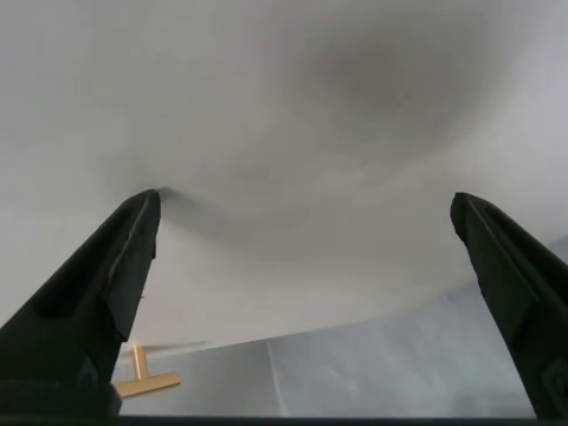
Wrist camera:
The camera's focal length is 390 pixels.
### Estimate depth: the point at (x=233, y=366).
35.8 in

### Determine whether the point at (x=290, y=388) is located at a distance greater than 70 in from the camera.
No

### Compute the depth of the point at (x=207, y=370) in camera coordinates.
33.6 in

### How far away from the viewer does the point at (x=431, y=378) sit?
29.4 in

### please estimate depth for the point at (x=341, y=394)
34.9 in

